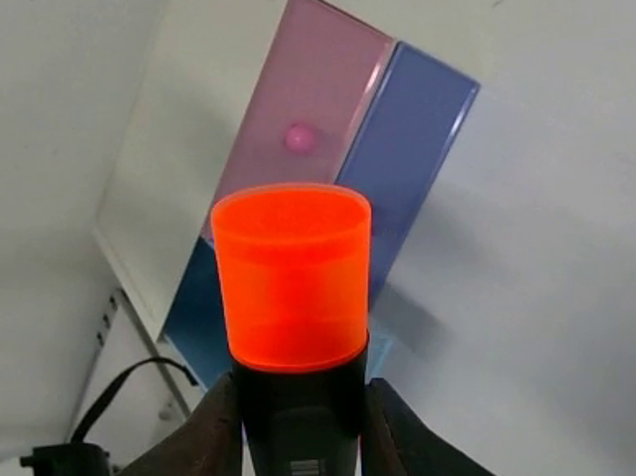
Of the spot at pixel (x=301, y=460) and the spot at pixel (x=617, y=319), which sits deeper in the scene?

spot at pixel (x=617, y=319)

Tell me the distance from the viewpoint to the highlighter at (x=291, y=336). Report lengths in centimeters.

11.5

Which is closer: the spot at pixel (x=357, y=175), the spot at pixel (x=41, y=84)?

spot at pixel (x=357, y=175)

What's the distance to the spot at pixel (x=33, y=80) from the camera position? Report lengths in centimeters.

73.6

